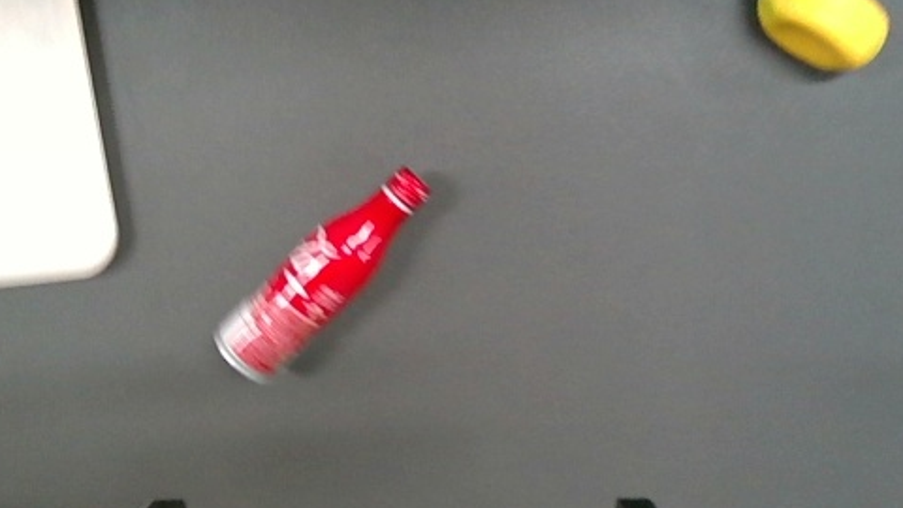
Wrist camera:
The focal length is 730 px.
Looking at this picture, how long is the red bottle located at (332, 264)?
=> I'd put the red bottle located at (332, 264) at 186 mm.
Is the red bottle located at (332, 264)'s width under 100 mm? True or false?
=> true
